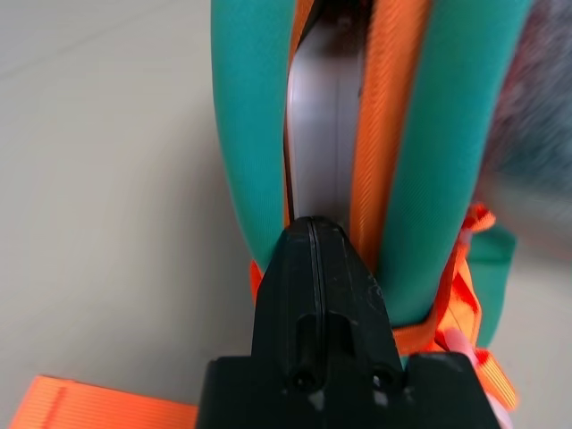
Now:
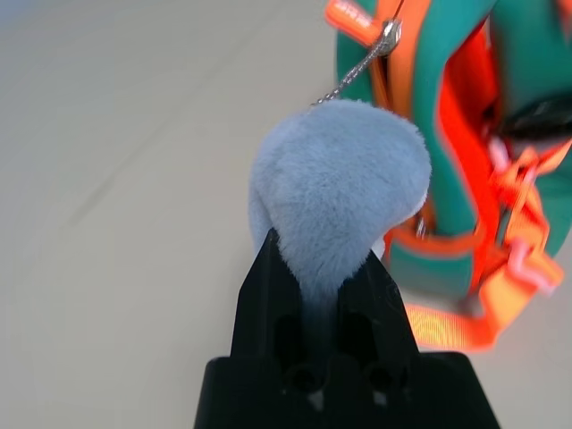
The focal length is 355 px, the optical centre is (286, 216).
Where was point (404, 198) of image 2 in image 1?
moved
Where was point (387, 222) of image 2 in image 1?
moved
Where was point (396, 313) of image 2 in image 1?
on the gripper
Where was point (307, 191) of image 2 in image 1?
out of view
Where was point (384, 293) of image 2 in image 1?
on the gripper
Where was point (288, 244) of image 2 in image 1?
moved
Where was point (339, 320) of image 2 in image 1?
on the gripper
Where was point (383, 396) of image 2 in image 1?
on the gripper
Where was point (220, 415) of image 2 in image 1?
on the gripper
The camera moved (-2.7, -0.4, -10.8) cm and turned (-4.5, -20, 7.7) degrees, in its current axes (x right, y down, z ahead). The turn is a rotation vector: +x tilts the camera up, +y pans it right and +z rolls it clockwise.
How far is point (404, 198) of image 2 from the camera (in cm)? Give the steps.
In image 1: it moved, so can't triangulate
Estimated depth ≈ 10.1 cm
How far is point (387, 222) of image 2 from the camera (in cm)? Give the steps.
In image 1: it moved, so can't triangulate
Estimated depth ≈ 10.1 cm
